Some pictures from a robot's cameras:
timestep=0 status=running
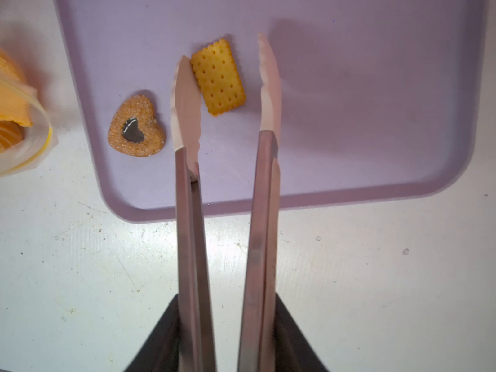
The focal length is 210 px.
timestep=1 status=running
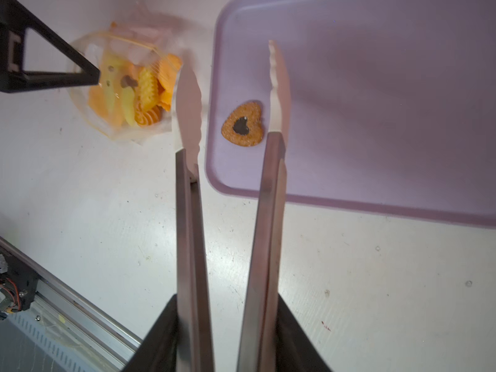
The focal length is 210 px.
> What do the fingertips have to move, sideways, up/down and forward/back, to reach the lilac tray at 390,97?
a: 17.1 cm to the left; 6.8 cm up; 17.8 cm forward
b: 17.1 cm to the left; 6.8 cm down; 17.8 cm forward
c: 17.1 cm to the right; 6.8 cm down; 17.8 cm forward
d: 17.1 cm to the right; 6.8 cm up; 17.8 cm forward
d: 17.1 cm to the right; 6.8 cm up; 17.8 cm forward
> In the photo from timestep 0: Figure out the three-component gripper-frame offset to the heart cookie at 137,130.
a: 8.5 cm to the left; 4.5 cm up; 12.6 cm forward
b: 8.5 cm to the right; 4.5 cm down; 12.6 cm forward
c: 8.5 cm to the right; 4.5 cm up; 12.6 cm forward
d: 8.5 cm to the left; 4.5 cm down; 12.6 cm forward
a: 8.5 cm to the left; 4.5 cm up; 12.6 cm forward
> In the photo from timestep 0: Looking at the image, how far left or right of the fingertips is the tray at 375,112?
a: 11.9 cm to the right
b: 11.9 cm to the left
a: 11.9 cm to the right
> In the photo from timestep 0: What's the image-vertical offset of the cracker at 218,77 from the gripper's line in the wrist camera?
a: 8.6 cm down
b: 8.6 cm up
b: 8.6 cm up
